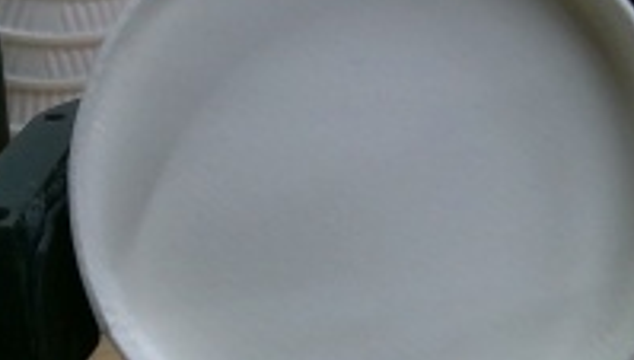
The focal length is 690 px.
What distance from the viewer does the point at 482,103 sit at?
0.08 meters

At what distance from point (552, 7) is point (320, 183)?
0.109 ft

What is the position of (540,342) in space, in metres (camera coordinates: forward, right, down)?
(0.081, 0.025, 0.018)

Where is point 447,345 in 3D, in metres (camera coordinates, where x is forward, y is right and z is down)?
(0.081, 0.015, 0.019)

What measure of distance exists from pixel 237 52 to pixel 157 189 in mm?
18

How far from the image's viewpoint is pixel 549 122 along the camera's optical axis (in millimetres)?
80

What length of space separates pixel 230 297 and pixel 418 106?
31 millimetres

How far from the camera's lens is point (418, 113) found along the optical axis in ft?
0.26

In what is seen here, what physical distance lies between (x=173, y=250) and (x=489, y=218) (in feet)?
0.12

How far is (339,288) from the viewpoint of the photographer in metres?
0.08

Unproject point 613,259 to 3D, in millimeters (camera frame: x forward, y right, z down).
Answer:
(81, 33, 9)

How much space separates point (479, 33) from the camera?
3.14 inches

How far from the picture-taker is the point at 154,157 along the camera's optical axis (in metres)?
0.08

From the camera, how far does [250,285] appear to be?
81mm

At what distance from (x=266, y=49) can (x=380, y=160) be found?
0.060ft

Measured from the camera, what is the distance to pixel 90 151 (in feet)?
0.25

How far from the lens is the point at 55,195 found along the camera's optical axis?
80mm
